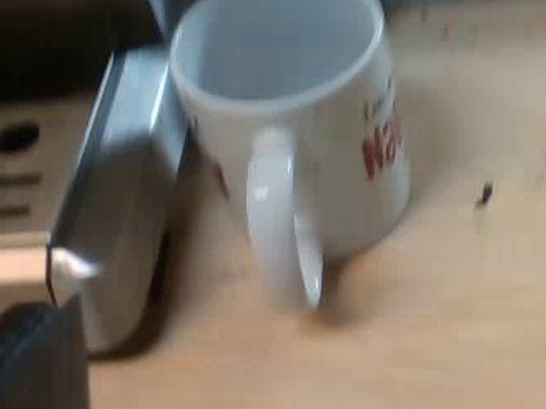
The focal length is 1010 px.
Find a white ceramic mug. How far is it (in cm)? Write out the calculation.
Pixel: (318, 150)
Edges: (219, 165), (394, 95)
Size in the image = √((394 − 219)² + (165 − 95)²) = 188 px
Actual size ≈ 7.0 cm
Depth = focal length × actual size ÷ size in the image = 1010 × 7.0 ÷ 188 = 37.6 cm
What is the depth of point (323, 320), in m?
0.396
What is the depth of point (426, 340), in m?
0.383
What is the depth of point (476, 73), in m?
0.481
